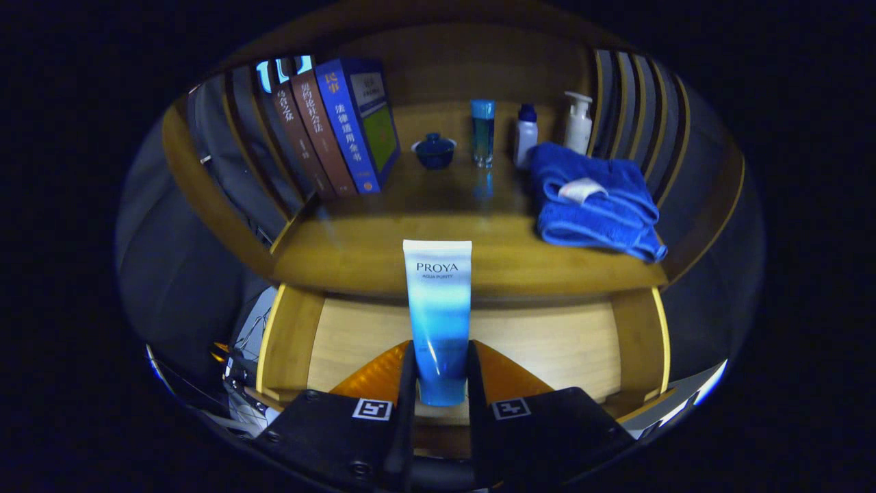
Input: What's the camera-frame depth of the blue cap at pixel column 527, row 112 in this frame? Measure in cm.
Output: 24.4
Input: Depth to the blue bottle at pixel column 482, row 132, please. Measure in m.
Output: 0.291
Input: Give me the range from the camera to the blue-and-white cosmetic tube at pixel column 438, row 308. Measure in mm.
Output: 131
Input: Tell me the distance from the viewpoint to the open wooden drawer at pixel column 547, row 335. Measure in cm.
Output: 27.1
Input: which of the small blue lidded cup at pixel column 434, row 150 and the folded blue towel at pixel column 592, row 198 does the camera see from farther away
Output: small blue lidded cup
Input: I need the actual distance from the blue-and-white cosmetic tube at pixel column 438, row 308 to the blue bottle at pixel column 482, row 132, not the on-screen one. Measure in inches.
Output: 12.1
